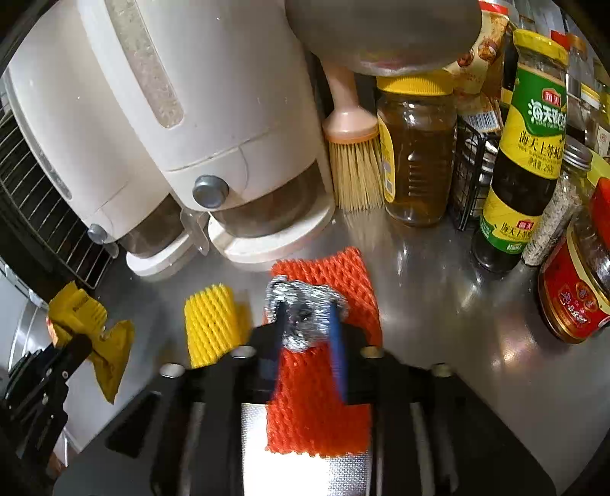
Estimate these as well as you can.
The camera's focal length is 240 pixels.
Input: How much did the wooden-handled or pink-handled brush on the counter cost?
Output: I can't tell the brush's price from the photo.
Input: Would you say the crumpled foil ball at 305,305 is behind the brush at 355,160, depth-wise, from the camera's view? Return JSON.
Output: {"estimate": false}
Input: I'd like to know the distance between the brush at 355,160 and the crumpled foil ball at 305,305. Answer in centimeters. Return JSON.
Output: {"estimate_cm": 13.6}
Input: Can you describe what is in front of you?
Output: I see a shiny metal counter with two white dispensers at the back left, and a brush, bottles and jars towards the right. In front of my gripper are a red textured pad with a shiny silver clump on it and a yellow textured pad. A crumpled yellow item lies off to the left.
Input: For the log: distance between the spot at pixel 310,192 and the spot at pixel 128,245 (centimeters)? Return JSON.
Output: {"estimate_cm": 24.2}
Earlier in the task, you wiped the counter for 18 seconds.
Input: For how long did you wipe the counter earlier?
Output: I wiped the counter for 18 seconds.
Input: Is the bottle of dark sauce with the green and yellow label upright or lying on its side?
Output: The sauce bottle is standing upright.
